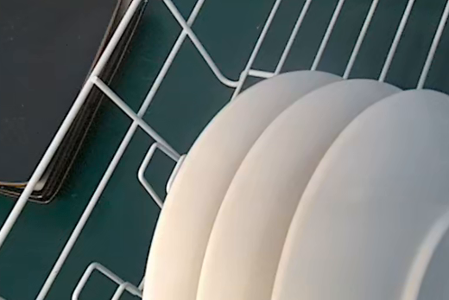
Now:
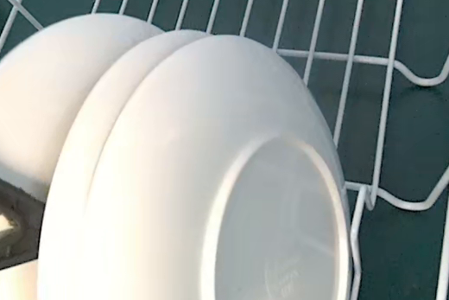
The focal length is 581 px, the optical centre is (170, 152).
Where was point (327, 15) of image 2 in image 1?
out of view
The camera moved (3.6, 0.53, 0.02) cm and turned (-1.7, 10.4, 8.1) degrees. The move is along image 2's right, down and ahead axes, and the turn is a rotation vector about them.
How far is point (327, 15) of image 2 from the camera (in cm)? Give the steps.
In image 1: out of view, so can't triangulate
Depth by eye ≈ 41.0 cm
